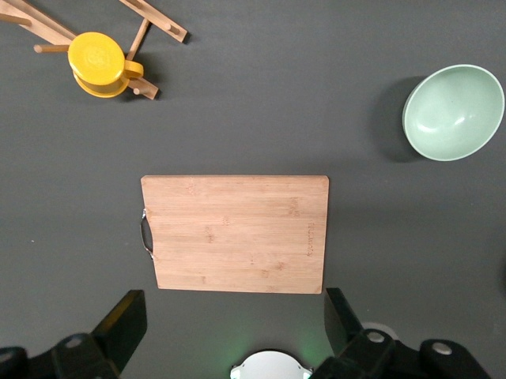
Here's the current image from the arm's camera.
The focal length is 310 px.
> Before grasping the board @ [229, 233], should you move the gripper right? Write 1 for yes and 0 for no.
0
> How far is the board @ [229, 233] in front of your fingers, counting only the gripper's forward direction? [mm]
402
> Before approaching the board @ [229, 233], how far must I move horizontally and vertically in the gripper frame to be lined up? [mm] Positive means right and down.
-38, 48
